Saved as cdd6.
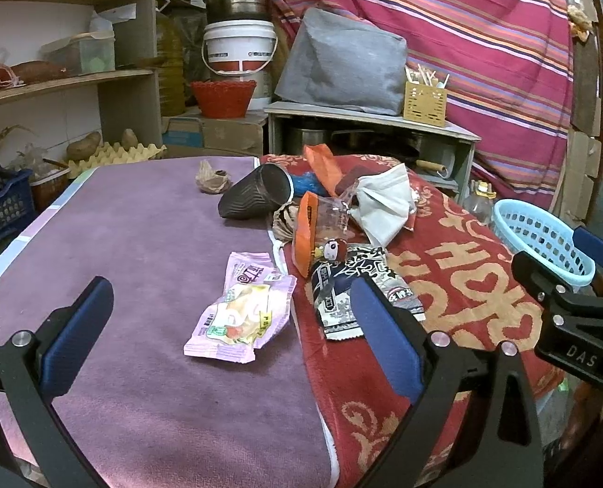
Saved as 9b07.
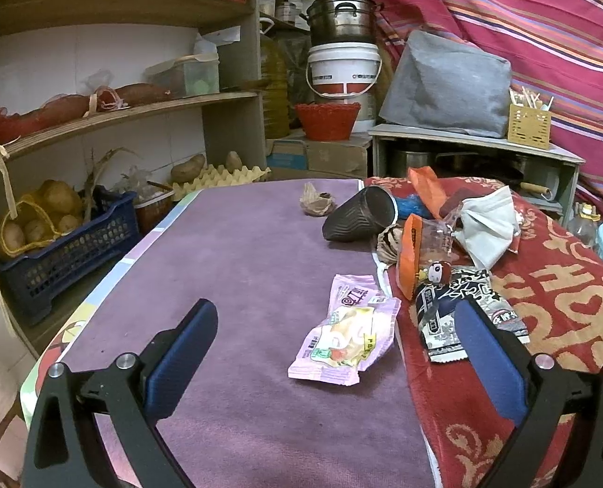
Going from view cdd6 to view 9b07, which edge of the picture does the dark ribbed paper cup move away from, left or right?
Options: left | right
left
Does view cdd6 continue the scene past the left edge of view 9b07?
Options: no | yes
no
